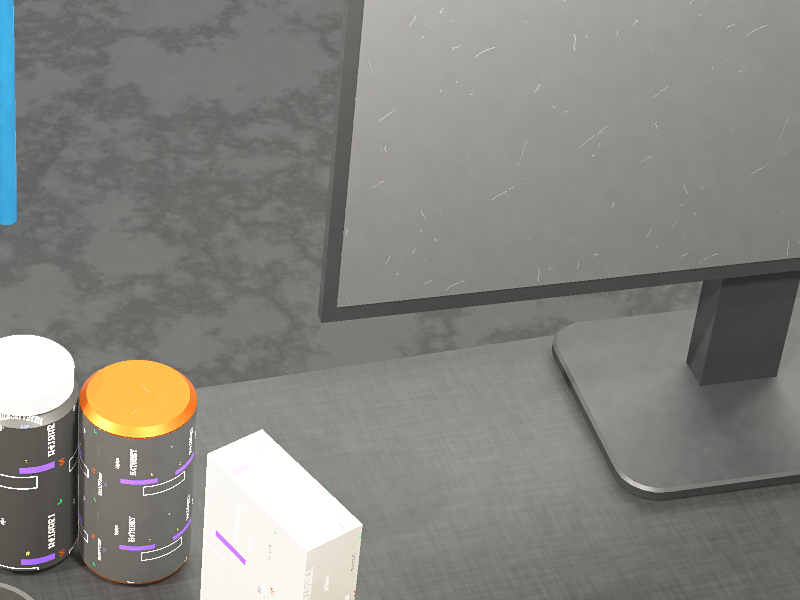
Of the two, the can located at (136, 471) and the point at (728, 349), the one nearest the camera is the can located at (136, 471).
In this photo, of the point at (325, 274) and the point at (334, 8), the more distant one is the point at (334, 8).
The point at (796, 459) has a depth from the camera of 151 cm.
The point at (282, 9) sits 363 cm from the camera.
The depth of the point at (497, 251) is 142 cm.
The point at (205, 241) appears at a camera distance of 315 cm.
